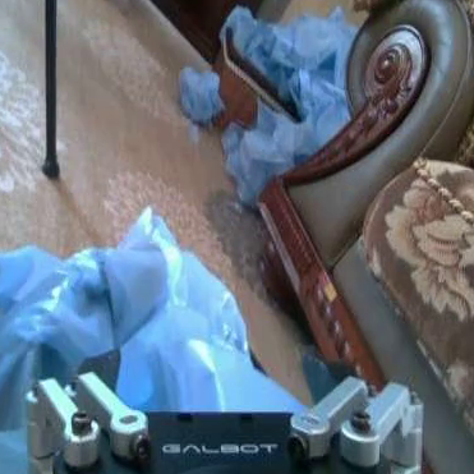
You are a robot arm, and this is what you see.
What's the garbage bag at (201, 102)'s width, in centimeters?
14 centimeters
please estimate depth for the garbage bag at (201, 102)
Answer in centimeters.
138 centimeters
